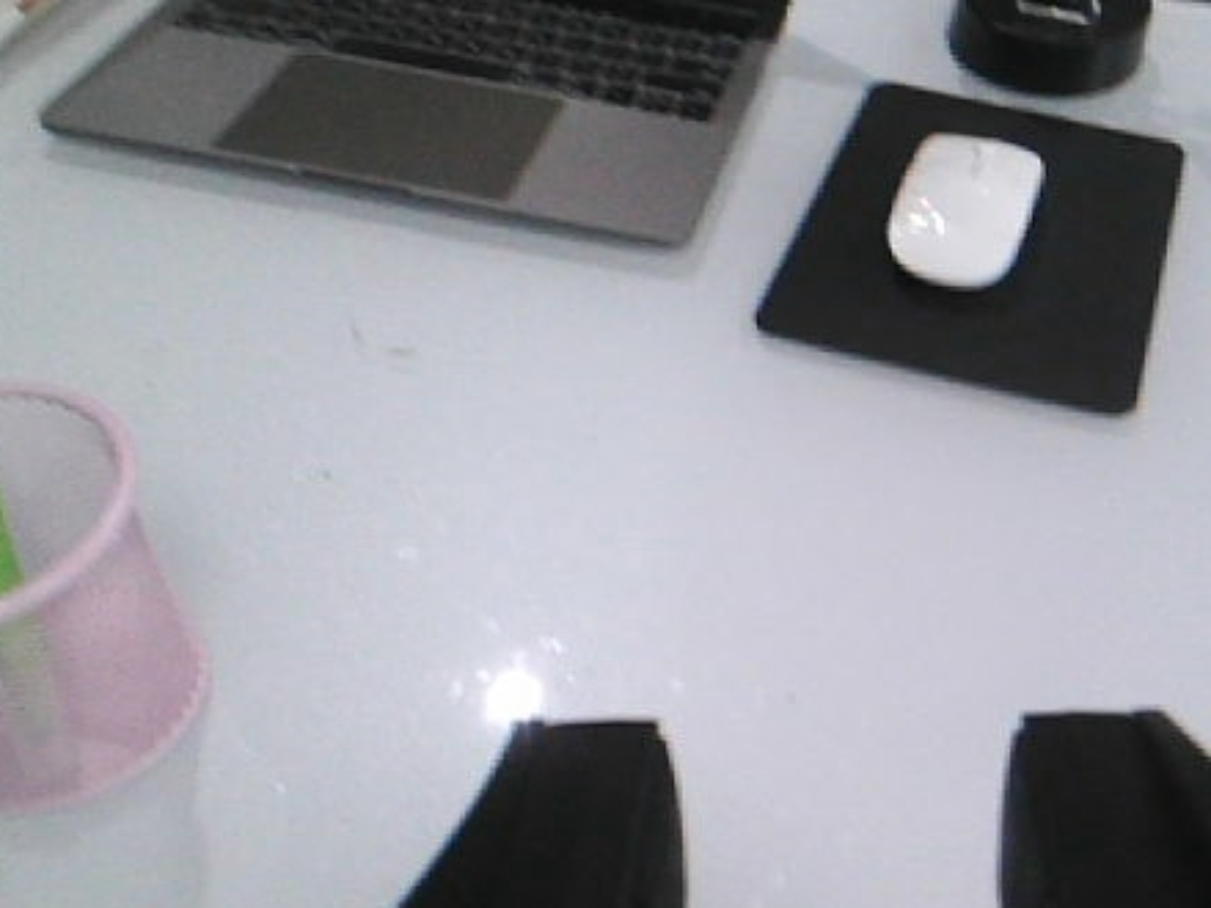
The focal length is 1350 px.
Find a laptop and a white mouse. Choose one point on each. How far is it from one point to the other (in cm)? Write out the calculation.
Laptop: at (516, 17), depth ≈ 69.9 cm
White mouse: at (961, 210), depth ≈ 59.7 cm
Offset across the image ≈ 24.7 cm
Depth offset = 69.9 − 59.7 = 10.2 cm
Distance = √(offset across the image² + depth offset²) = √(24.7² + 10.2²) = 26.7 cm
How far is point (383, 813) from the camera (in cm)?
41.1
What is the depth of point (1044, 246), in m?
0.618
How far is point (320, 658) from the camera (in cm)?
44.5
